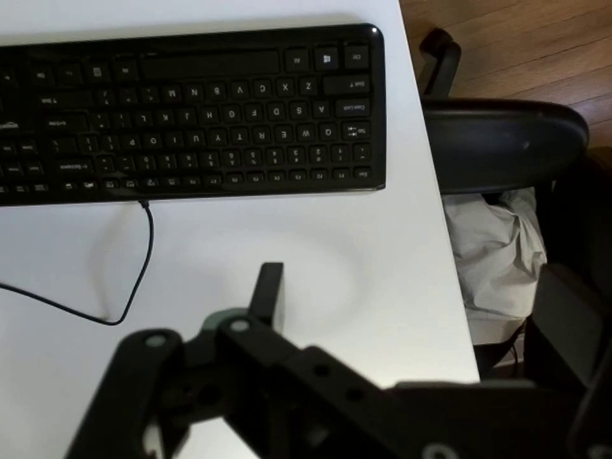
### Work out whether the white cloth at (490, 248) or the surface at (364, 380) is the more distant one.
the white cloth at (490, 248)

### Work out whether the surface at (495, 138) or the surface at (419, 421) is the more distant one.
the surface at (495, 138)

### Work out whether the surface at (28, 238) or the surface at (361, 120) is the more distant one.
the surface at (28, 238)

